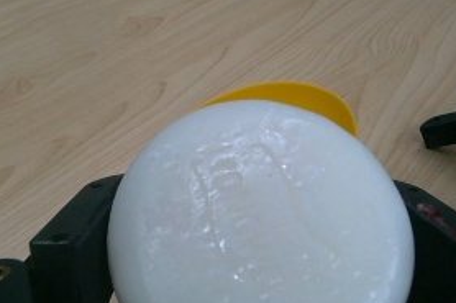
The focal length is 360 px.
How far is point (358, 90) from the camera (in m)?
0.27
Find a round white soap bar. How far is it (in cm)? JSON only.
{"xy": [259, 241], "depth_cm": 6.9}
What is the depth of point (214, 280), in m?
0.07
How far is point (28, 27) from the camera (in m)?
0.28
